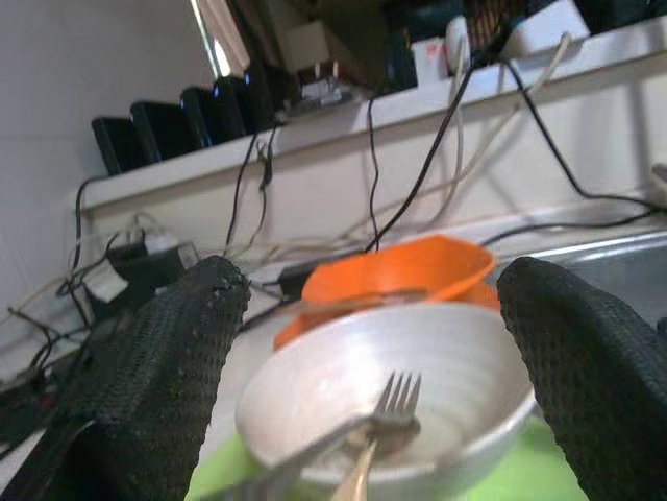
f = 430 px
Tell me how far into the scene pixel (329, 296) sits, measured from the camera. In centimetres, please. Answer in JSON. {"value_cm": 44.7}
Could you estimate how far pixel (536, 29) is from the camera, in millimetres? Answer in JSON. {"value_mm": 497}
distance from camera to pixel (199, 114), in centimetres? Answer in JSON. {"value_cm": 71.9}
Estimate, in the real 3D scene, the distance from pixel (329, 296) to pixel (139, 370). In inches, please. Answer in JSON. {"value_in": 15.2}
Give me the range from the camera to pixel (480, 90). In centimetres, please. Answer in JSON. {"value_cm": 54.4}
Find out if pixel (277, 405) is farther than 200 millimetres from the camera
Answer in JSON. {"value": true}
